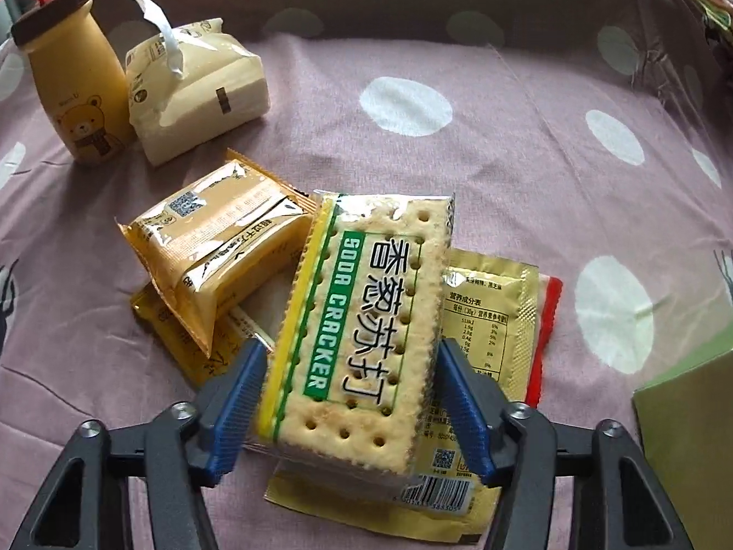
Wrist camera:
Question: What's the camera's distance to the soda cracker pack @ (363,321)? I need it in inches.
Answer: The soda cracker pack @ (363,321) sits about 4.2 in away.

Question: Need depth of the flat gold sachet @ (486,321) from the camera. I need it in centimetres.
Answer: I'd say 12.5 cm.

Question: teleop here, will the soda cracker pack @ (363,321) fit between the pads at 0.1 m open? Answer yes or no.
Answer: yes

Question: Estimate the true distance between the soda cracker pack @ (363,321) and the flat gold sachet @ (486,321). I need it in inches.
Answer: The distance is about 2.1 in.

